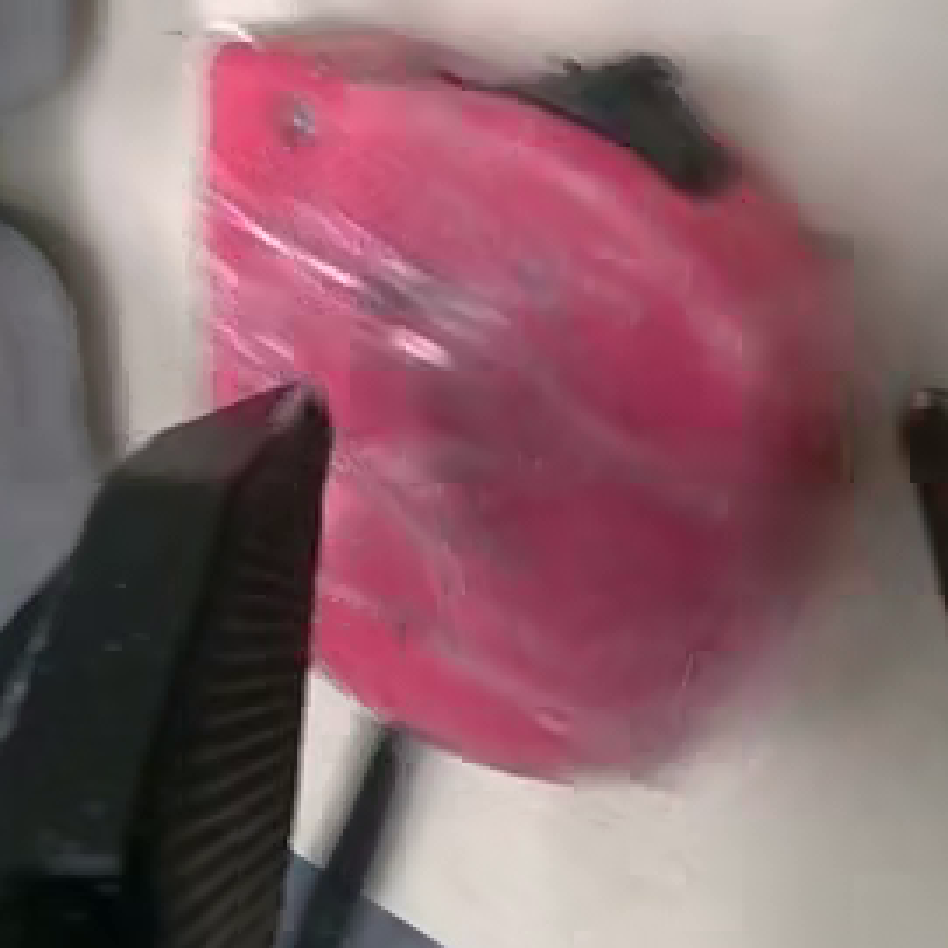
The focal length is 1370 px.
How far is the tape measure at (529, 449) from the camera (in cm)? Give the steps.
True size: about 5.7 cm
Edge pixels: (529, 75), (529, 774)
Size in pixels = 774 - 75 = 699 px
Depth = focal length * true size / size in pixels = 1370 * 5.7 / 699 = 11.2 cm
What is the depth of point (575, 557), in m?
0.104
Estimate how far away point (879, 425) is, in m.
0.104
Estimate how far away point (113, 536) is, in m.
0.075
